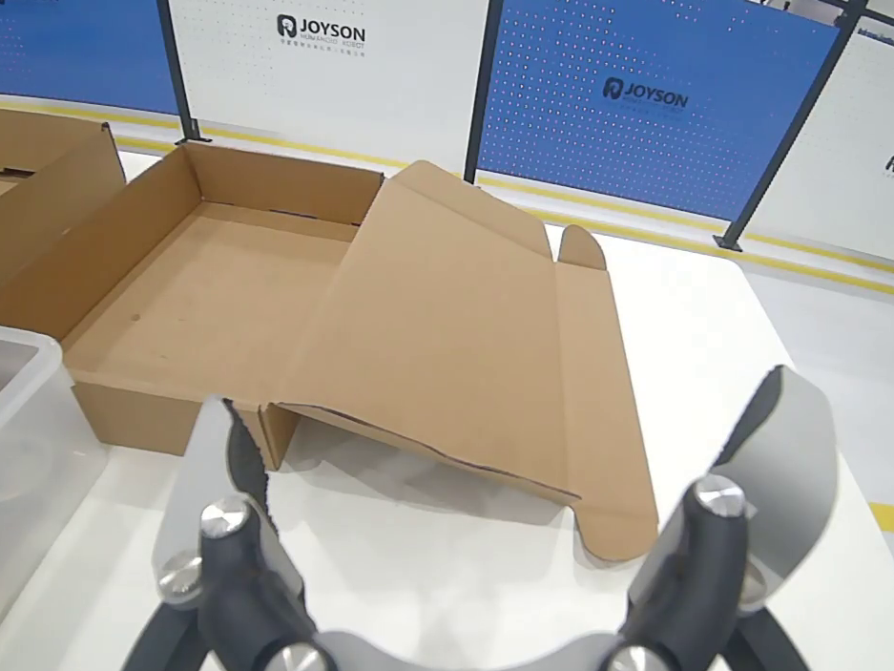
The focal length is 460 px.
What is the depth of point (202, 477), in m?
0.090
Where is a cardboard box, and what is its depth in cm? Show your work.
Location: (433, 328)
Opposite edges: (46, 250), (631, 388)
Size in pixels = √((631 - 46)² + (388 - 250)²) = 601 px
Actual size ≈ 48.2 cm
Distance from the camera = focal length × actual size / size in pixels = 460 × 48.2 / 601 = 36.9 cm
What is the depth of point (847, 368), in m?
1.809
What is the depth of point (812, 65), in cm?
187.1
